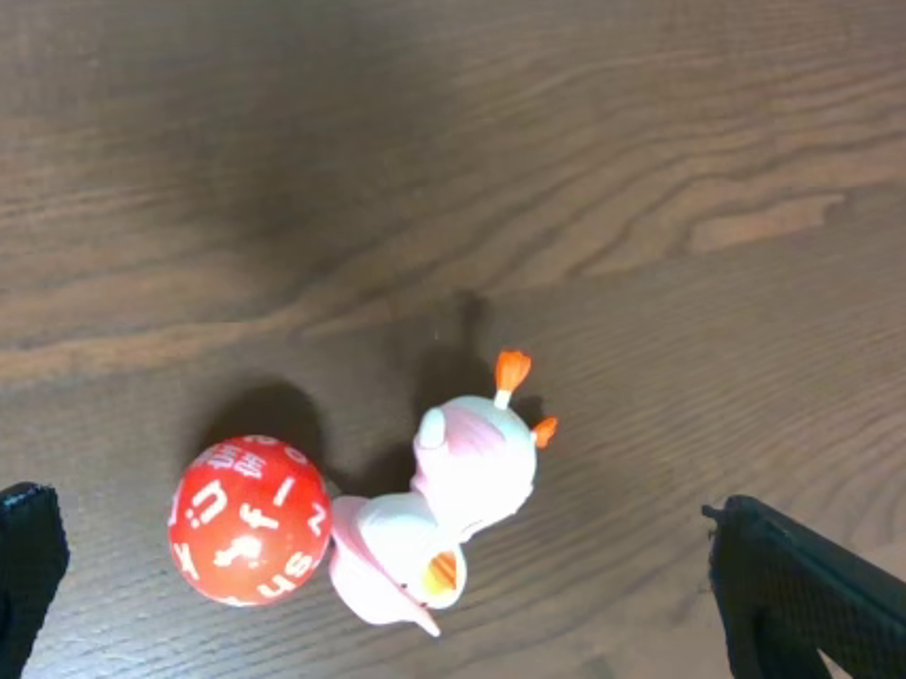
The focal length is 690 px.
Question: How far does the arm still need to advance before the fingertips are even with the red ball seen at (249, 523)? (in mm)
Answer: 118

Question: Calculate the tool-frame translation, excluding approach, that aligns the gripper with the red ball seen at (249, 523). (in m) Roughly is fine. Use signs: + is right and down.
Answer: -0.05, 0.11

